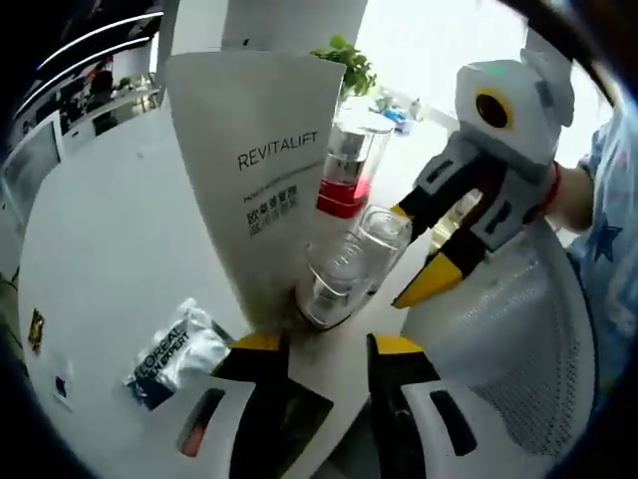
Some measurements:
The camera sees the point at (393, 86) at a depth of 1.28 metres.
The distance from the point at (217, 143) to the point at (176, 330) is 0.18 metres.
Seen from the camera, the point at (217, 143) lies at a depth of 0.04 metres.
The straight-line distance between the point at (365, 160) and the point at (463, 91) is 0.09 metres.
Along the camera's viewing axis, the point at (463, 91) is 0.09 metres out.
